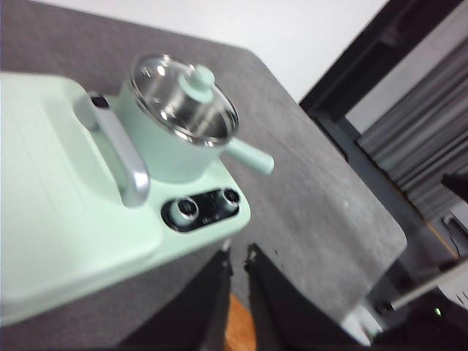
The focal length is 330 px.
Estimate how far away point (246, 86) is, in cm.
92.0
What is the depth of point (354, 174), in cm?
96.5
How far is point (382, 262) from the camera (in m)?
0.745
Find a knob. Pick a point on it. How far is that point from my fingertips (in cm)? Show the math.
Where the fingertips would meet: at (242, 255), depth: about 12.3 cm
Knob: at (184, 208), depth: about 40.7 cm
Forward = object depth - fingertip depth = 40.7 - 12.3 = 28.4 cm
Right of the fingertips: about -6.8 cm
Down from the fingertips: about 1.1 cm
Total distance = sqrt(forward^2 + right^2 + down^2) = sqrt(28.4^2 + (-6.8)^2 + 1.1^2) = 29.2 cm
